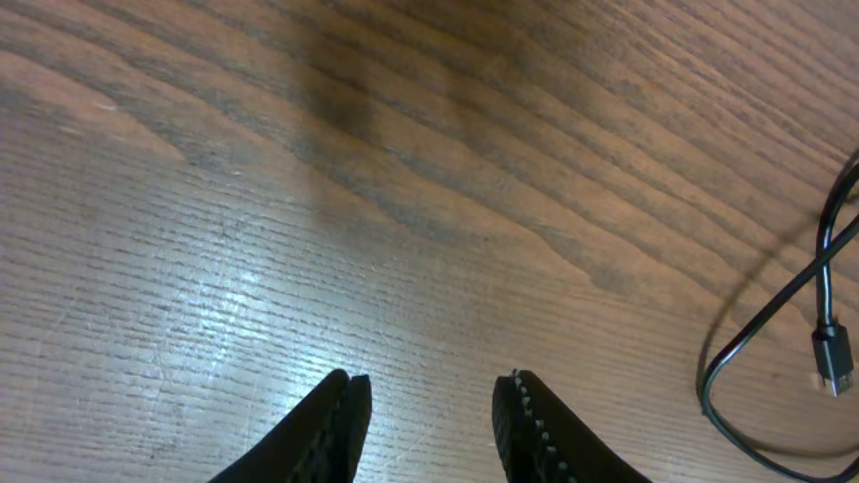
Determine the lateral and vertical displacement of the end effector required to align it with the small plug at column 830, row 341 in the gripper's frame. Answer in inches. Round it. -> 8 inches right, 3 inches down
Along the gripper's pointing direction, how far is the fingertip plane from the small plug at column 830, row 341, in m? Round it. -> 0.11 metres
